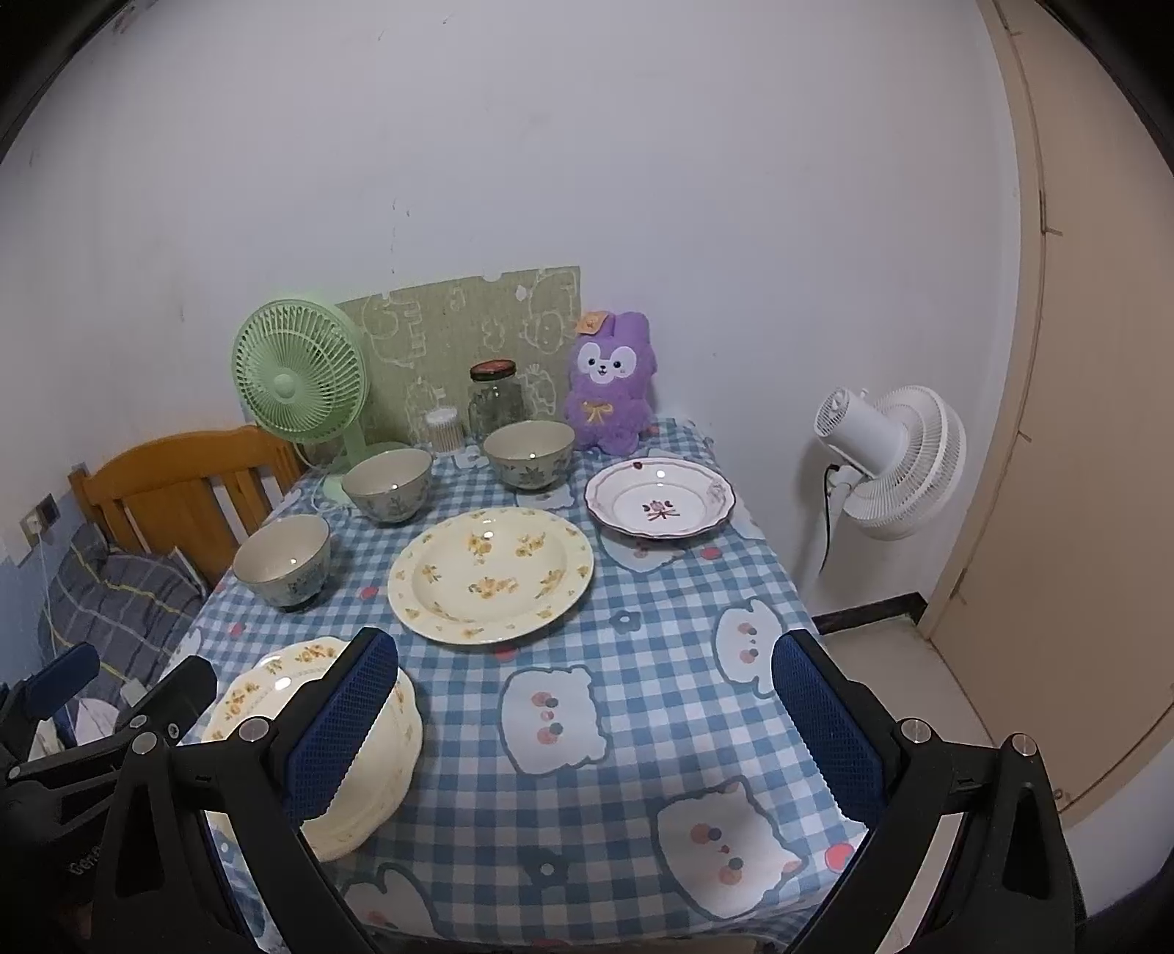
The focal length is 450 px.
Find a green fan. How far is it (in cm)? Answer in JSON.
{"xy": [299, 372], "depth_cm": 47.3}
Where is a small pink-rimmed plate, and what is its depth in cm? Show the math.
Pixel: (654, 498)
Edge pixels: (585, 498), (734, 498)
Apparent size = 734 - 585 = 149 px
Physical size ≈ 17.6 cm
Distance from the camera = focal length × physical size / apparent size = 450 × 17.6 / 149 = 53.2 cm
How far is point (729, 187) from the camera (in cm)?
57.3
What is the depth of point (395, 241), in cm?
58.9
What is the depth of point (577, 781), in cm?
27.4
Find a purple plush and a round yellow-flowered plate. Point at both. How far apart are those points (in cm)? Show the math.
Purple plush: pixel (613, 365), depth ≈ 64.4 cm
Round yellow-flowered plate: pixel (483, 577), depth ≈ 45.8 cm
Gap in the image plane ≈ 31.7 cm
Depth gap = 64.4 - 45.8 = 18.6 cm
Total distance = √(gap in the image plane² + depth gap²) = √(31.7² + 18.6²) = 36.8 cm
